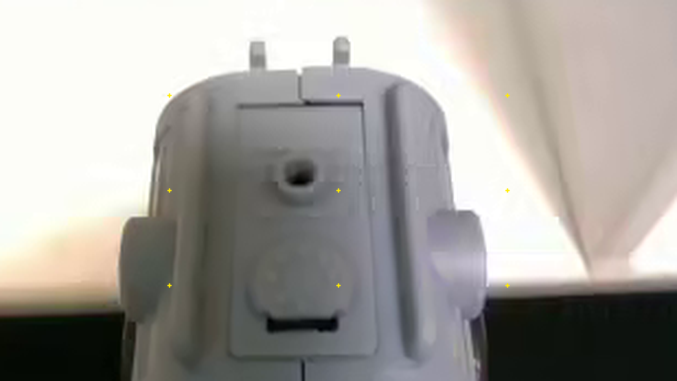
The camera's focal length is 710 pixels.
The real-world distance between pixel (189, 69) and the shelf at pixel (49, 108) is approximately 53 mm.
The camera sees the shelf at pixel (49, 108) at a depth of 252 mm.
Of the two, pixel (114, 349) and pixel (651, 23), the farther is pixel (114, 349).
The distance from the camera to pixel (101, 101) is 255 mm.
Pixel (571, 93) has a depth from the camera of 246 mm.
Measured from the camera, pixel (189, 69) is 267 mm away.
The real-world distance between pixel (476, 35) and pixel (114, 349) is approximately 197 mm.
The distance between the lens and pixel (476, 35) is 283 mm.
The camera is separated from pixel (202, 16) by 284 mm.
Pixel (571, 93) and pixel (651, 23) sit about 50 mm from each other.
